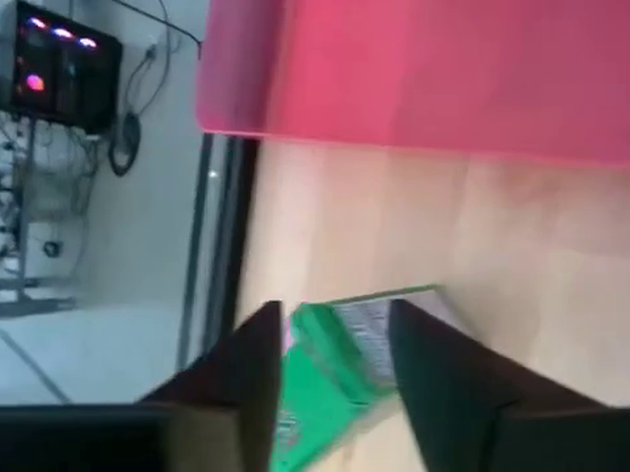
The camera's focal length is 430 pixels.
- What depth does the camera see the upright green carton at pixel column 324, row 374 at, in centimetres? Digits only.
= 13.6
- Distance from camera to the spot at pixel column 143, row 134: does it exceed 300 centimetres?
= Nope.
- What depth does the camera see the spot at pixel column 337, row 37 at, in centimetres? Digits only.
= 28.2
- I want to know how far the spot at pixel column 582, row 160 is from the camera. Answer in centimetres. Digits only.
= 19.6
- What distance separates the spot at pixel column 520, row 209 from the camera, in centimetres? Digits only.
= 21.4
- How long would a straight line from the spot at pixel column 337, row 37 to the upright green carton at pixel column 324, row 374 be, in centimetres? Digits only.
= 22.9
